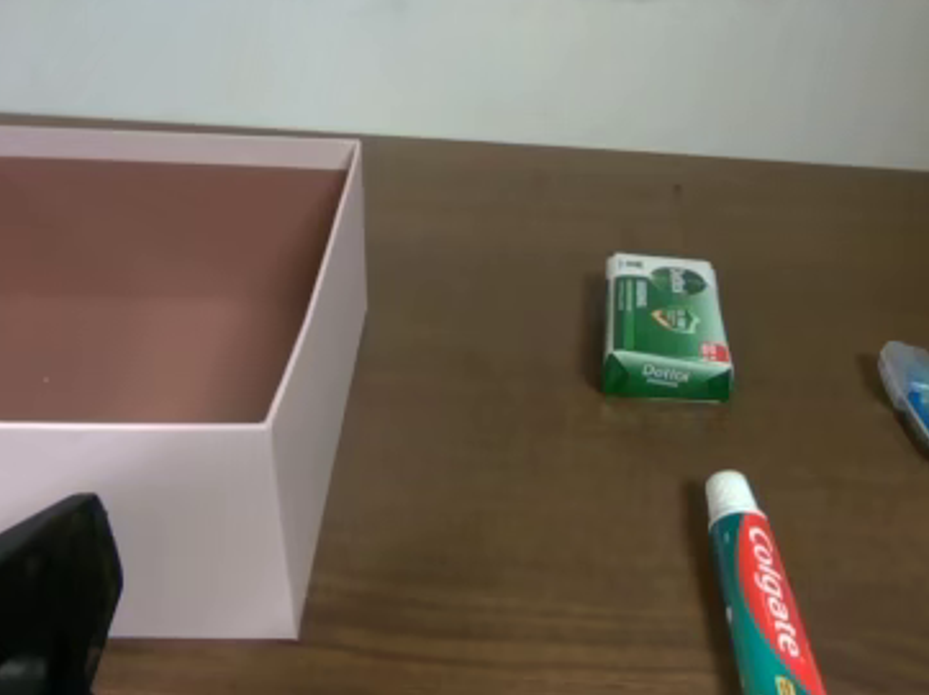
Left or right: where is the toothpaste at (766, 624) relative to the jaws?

I'd say right.

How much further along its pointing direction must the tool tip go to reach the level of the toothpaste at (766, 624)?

Still 11.3 cm.

